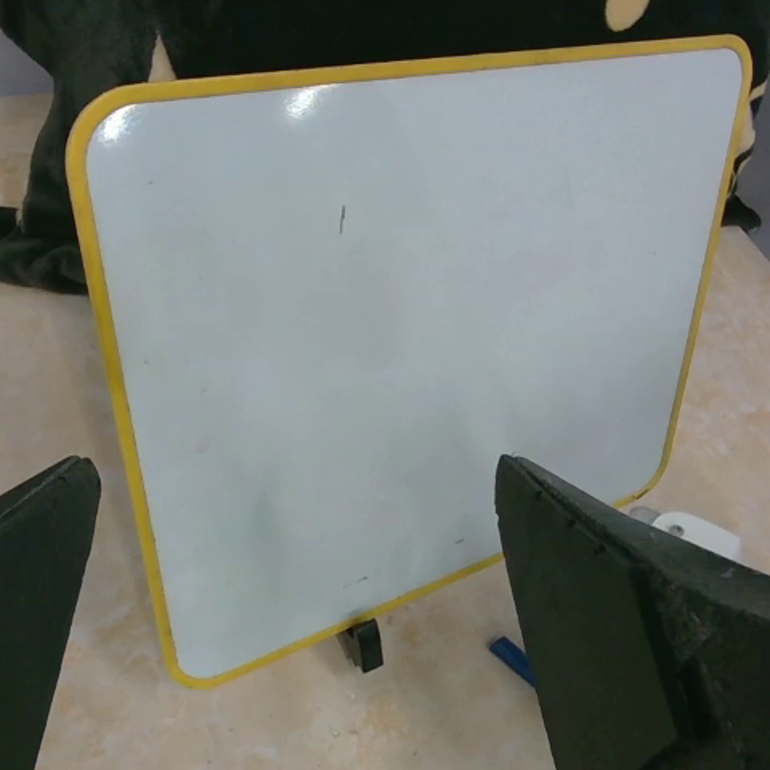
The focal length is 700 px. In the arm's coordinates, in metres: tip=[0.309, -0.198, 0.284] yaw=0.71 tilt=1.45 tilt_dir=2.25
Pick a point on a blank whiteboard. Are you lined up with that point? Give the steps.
Blank whiteboard: pixel (398, 241)
Where the gripper would land if lowered straight down: (196, 679)
Gap right in the picture ≈ 0.060 m
Gap up in the picture ≈ 0.148 m
Picture right, in the arm's axes = (cos(yaw), sin(yaw)) = (cos(0.71), sin(0.71)) = (0.758, 0.652)
Picture up, in the arm's axes = (-sin(yaw), cos(yaw)) = (-0.652, 0.758)
Move = gap right · picture right + gap up · picture up = 0.060 · (0.758, 0.652) + 0.148 · (-0.652, 0.758) = (-0.051, 0.151) m
Goal = tip + move = (0.309, -0.198) + (-0.051, 0.151) = (0.258, -0.047) m
Length of the move = √((-0.051)² + 0.151²) = 0.159 m
Lined up (within 0.02 m)? 0.159 ≥ 0.02, so no
